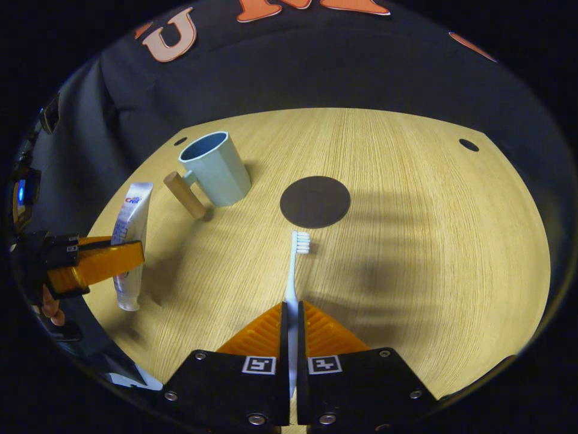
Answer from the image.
Query: Depth check: is the point at (413, 305) in front of the point at (441, 234) from the camera's point of view?
A) No
B) Yes
Result: B
Query: What's farther from the viewpoint: the point at (253, 302) or the point at (152, 105)?
A) the point at (253, 302)
B) the point at (152, 105)
Result: B
Query: The point at (320, 329) and the point at (371, 155): how much farther off is the second one?
A) 0.280 m
B) 0.193 m
C) 0.406 m
Result: B
